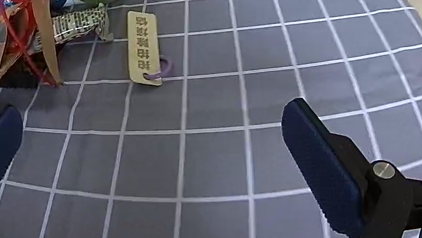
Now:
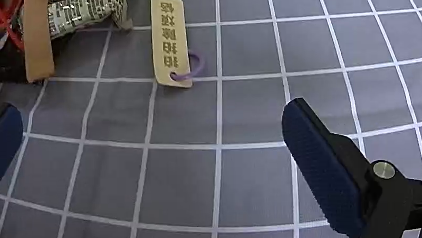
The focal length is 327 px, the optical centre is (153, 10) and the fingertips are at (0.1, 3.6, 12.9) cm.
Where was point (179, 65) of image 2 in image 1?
[151, 68]
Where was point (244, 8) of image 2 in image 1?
[210, 20]
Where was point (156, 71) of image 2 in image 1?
[131, 73]
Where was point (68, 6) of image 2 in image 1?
[58, 22]
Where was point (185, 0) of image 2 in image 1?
[158, 15]
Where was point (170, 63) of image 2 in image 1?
[143, 66]
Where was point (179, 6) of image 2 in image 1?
[152, 20]
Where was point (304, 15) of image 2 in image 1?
[262, 23]
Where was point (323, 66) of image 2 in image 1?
[276, 64]
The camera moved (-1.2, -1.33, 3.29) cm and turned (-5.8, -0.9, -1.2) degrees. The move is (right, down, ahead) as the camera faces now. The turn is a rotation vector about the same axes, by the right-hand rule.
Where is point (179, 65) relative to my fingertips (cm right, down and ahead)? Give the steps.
Match in image 1: (151, 68)
Lens distortion: small
With the camera's turn undone = (151, 68) rotated by (5.8, 0.9, 1.2) degrees = (155, 34)
Parallax in y = 34 - 65 = -31 px
Pixels from centre = 34 - 10 = 24 px
Depth = (focal length * move down - pixels from centre * move ahead) / parallax = (327 * (-1.33) - 24 * 3.29) / (-31) = (-434.91 - 78.96) / (-31) = -513.87 / (-31) = 16.6 cm
Right of the camera = (x - centre x) * depth / focal length = (179 - 153) * 16.6 / 327 = 1.3 cm
Down from the camera = (y - centre y) * depth / focal length = (65 - 10) * 16.6 / 327 = 2.8 cm
From the fingertips = (right, down, depth) - fingertips = (1.3, 2.8, 16.6) - (0.1, 3.6, 12.9) = (1.2, -0.8, 3.7) cm
Would closing now pinch that exact spot? no
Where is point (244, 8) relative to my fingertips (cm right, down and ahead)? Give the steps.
Match in image 1: (210, 20)
Lens distortion: too large to triangulate
Depth by eye: about 18.9 cm
Right of the camera = (x - centre x) * depth / focal length = (244 - 153) * 18.9 / 327 = 5.3 cm
Down from the camera = (y - centre y) * depth / focal length = (8 - 10) * 18.9 / 327 = -0.1 cm
From the fingertips = (right, down, depth) - fingertips = (5.3, -0.1, 18.9) - (0.1, 3.6, 12.9) = (5.2, -3.7, 6.0) cm
Would closing now pinch that exact spot? no
